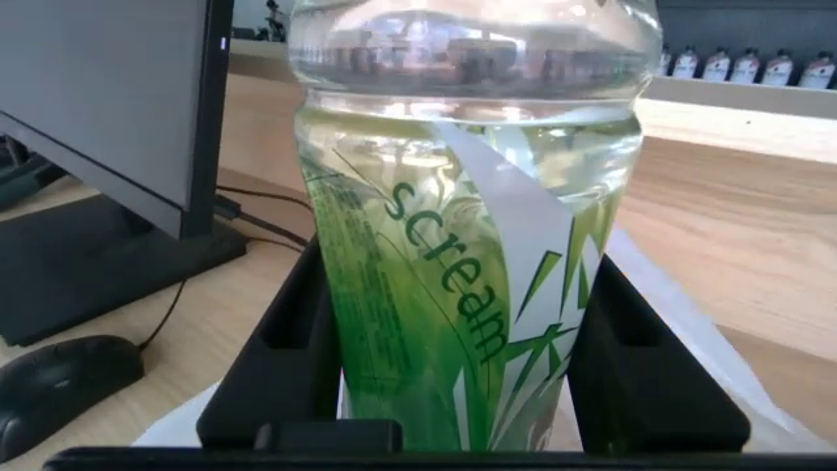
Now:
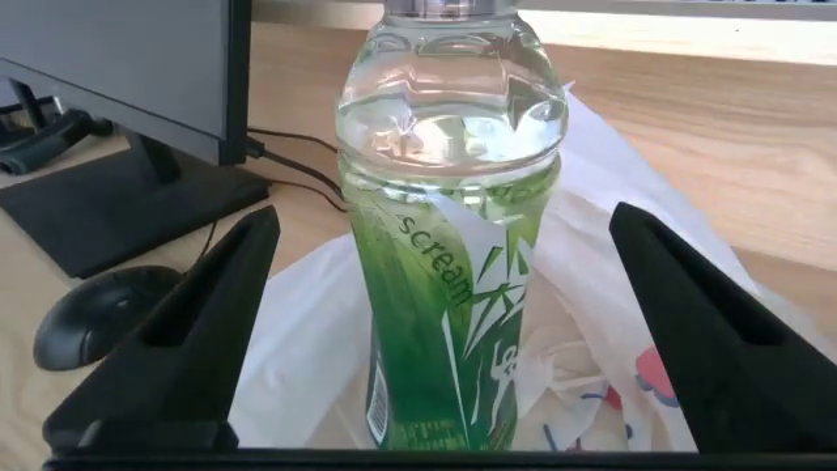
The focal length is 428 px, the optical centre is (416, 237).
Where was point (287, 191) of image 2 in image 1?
[265, 249]
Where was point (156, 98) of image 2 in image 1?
[120, 157]
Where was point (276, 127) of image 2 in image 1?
[262, 176]
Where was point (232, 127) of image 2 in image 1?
[197, 196]
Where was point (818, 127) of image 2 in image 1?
[827, 215]
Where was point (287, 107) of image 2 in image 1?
[273, 157]
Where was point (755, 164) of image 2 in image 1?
[760, 247]
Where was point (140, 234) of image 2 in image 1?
[97, 295]
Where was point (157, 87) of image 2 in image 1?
[122, 145]
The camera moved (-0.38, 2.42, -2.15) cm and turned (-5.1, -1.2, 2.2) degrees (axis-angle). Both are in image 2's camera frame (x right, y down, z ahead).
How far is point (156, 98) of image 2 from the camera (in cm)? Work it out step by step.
Match in image 1: (120, 157)
Lens distortion: small
With the camera's turn undone = (120, 157) rotated by (5.1, 1.2, -2.2) degrees = (124, 130)
Parallax in x = 124 - 156 = -32 px
Pixels from centre = 124 - 416 = -292 px
Depth = (focal length * move right - pixels from centre * move ahead) / parallax = (428 * (-0.38) - (-292) * (-2.15)) / (-32) = (-162.64 - 627.8) / (-32) = -790.44 / (-32) = 24.7 cm
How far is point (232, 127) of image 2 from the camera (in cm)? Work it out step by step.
Match in image 1: (197, 196)
Lens distortion: small
With the camera's turn undone = (197, 196) rotated by (5.1, 1.2, -2.2) degrees = (204, 166)
Parallax in y = 166 - 127 = 39 px
Pixels from centre = 166 - 237 = -71 px
Depth = (focal length * move down - pixels from centre * move ahead) / parallax = (428 * 2.42 - (-71) * (-2.15)) / 39 = (1035.76 - 152.65) / 39 = 883.11 / 39 = 22.6 cm
